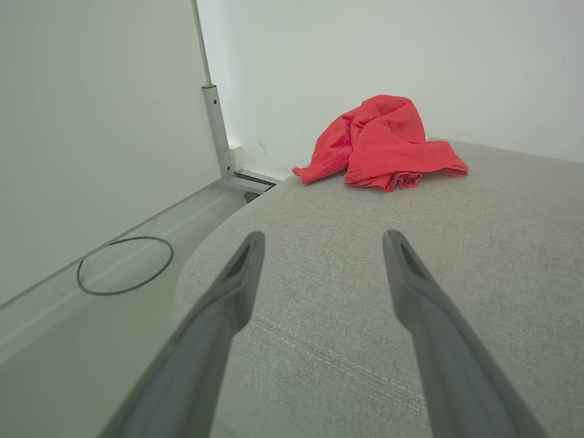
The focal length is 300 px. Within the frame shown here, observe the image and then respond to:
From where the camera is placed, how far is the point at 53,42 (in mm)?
590

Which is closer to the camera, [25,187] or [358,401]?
[358,401]

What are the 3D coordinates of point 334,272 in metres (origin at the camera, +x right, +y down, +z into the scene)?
(0.039, 0.049, 0.267)

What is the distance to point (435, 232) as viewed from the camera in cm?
28.4

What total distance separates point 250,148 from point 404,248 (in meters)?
1.003

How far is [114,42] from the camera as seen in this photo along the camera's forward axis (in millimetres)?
676

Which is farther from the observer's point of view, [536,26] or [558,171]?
[536,26]

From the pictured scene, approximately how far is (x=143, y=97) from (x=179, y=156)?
0.556ft

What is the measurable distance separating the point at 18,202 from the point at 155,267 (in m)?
0.310

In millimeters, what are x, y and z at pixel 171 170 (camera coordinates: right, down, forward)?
(-334, -136, 858)

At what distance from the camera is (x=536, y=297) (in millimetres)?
211

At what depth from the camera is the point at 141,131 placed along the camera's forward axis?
0.768 metres

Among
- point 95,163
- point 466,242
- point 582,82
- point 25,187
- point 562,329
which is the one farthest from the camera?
point 95,163

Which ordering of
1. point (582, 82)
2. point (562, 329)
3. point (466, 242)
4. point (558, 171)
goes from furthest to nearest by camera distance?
point (582, 82) → point (558, 171) → point (466, 242) → point (562, 329)

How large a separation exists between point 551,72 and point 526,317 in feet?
1.880

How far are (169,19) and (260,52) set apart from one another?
238 millimetres

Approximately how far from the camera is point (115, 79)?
2.284 ft

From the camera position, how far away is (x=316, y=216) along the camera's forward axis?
336 millimetres

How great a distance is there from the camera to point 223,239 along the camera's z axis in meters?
0.344

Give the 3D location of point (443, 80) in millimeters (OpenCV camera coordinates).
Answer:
(336, -309, 625)

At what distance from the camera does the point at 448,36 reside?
1.928ft

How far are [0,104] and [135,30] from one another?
32.5 centimetres

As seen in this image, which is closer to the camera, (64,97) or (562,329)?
(562,329)
